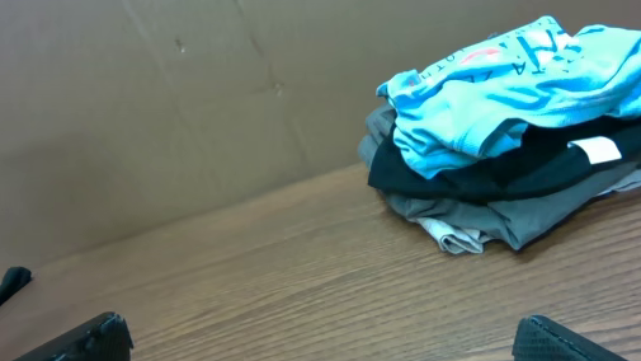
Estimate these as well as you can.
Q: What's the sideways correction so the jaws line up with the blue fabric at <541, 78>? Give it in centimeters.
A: right 19
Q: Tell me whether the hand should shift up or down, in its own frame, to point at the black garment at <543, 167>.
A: down
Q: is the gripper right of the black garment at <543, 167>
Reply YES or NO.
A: NO
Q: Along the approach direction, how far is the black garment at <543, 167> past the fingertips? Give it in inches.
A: 10
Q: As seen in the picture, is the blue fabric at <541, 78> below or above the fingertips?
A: above
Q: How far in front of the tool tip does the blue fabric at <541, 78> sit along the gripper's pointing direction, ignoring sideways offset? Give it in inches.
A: 11
